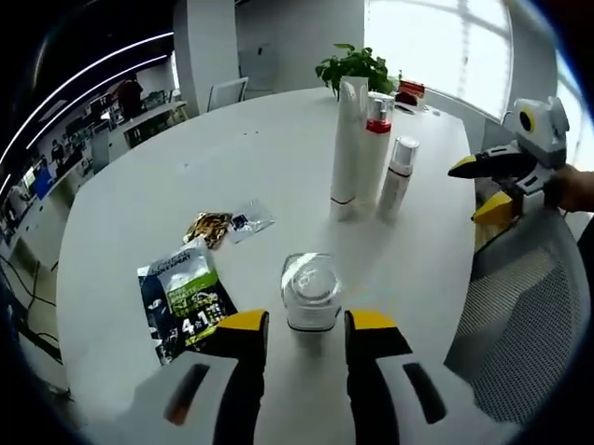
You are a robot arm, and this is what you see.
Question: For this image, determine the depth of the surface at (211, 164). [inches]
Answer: 16.3 in

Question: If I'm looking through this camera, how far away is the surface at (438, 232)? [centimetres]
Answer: 25.3 cm

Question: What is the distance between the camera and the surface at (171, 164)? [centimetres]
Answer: 44.3 cm

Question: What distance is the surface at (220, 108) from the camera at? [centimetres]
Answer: 89.5 cm

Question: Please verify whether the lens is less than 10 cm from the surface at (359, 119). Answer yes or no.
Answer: no

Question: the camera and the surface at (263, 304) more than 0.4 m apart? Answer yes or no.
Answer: no

